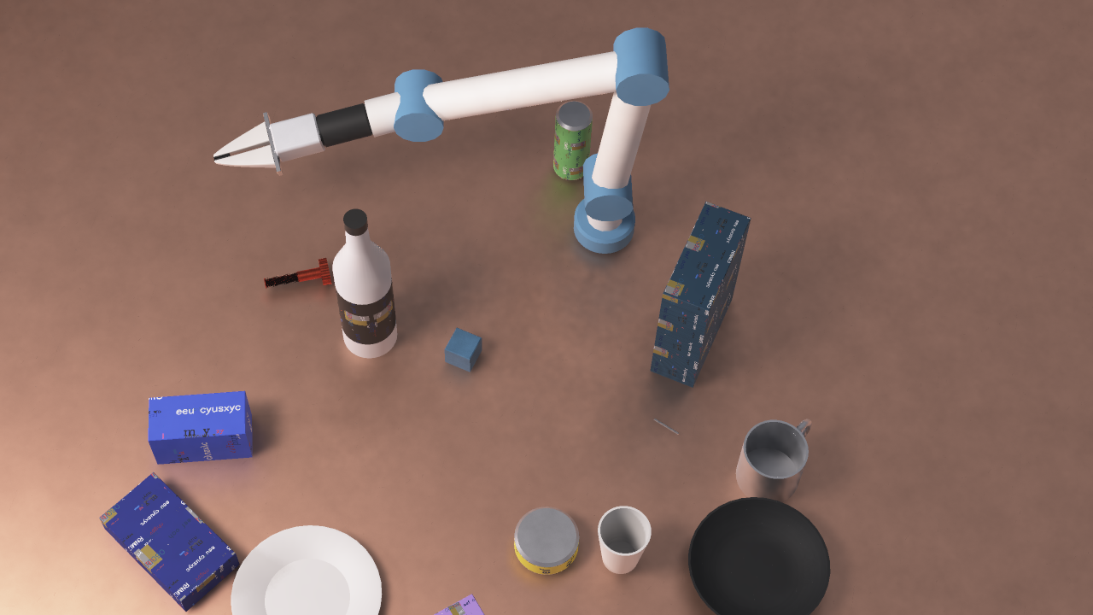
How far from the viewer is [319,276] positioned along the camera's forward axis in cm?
246.7

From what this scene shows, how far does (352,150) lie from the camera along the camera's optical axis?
8.536ft

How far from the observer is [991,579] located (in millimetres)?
2285

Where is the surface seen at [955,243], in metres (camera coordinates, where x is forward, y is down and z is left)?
(2.546, -0.095, -0.602)

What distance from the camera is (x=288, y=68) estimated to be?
2.676 m

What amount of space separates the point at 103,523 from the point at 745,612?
84.3 centimetres

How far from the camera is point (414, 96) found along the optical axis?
2336 millimetres

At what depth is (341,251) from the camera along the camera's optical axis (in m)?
2.259

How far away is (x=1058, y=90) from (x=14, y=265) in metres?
1.596

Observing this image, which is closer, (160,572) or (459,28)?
(160,572)

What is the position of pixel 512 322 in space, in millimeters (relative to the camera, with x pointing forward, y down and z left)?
(2461, 21, 48)

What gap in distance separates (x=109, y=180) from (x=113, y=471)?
47.4 cm

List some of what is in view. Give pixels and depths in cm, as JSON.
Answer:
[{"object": "bowl", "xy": [758, 559], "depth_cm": 228.6}, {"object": "can", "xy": [546, 540], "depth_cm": 226.0}]

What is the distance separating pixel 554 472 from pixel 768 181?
0.577 m

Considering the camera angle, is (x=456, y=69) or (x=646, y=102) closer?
(x=646, y=102)

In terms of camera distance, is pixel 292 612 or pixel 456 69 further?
pixel 456 69

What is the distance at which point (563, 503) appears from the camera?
232.4 centimetres

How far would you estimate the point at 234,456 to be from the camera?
2.338m
